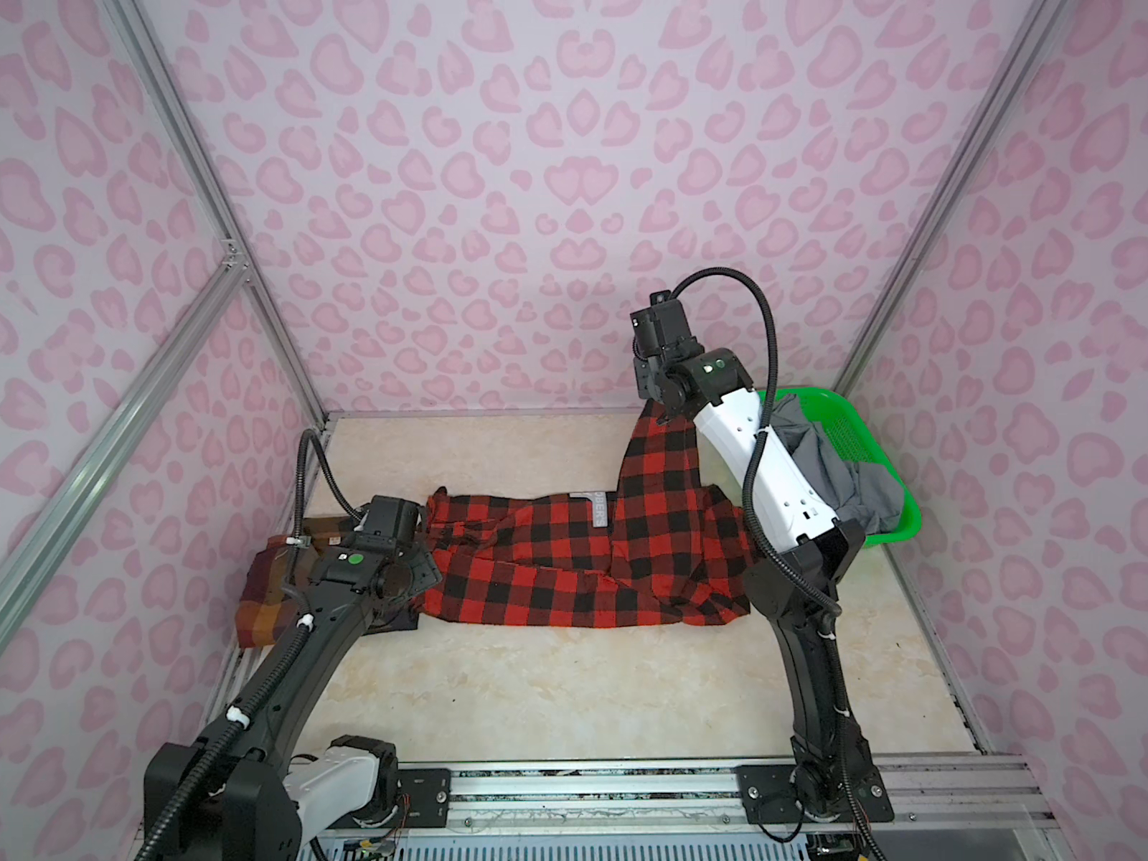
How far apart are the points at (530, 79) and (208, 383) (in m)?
0.70
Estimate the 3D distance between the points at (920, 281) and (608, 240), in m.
0.57
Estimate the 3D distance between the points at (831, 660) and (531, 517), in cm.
55.0
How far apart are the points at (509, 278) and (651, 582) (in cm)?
61.4
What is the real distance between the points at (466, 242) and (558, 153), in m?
0.22
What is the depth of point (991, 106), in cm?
77.5
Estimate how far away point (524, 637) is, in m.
0.90
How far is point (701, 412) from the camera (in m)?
0.61
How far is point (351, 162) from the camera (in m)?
0.86
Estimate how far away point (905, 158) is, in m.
0.86
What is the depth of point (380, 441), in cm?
118.3
